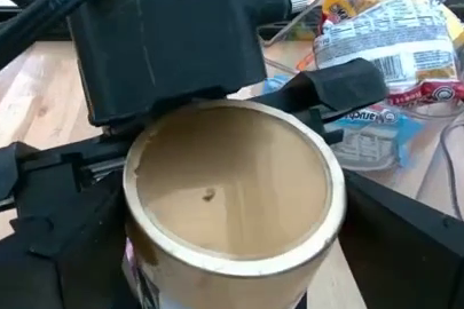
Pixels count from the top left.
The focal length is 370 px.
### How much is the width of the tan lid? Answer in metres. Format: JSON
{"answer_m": 0.055}

